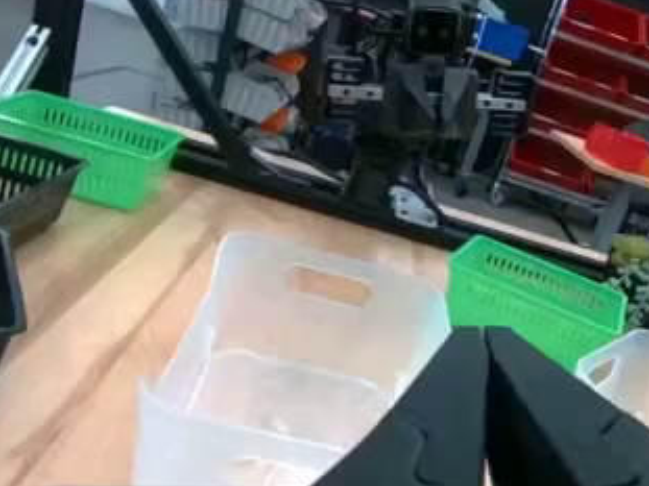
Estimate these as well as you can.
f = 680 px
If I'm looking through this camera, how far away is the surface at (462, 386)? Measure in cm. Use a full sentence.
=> Looking through the camera, the surface at (462, 386) is about 7.9 cm away.
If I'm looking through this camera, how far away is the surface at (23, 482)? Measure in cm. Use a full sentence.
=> Looking through the camera, the surface at (23, 482) is about 30.6 cm away.
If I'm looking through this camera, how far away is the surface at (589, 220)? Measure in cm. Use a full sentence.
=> Looking through the camera, the surface at (589, 220) is about 417.7 cm away.
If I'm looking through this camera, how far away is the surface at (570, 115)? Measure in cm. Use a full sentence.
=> Looking through the camera, the surface at (570, 115) is about 404.9 cm away.
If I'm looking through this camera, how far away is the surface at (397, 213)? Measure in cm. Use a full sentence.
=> Looking through the camera, the surface at (397, 213) is about 74.7 cm away.
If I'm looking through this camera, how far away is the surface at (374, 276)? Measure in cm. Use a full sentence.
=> Looking through the camera, the surface at (374, 276) is about 42.1 cm away.
